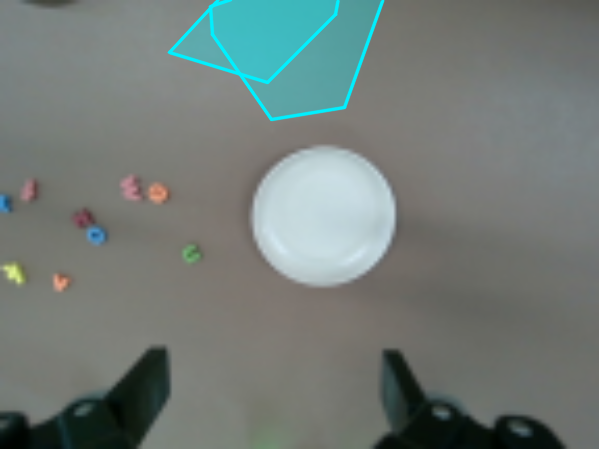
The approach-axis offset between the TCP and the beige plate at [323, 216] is 37 cm.
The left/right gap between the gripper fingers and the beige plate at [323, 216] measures 5 cm to the right.
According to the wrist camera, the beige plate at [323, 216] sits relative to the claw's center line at 3 cm up.
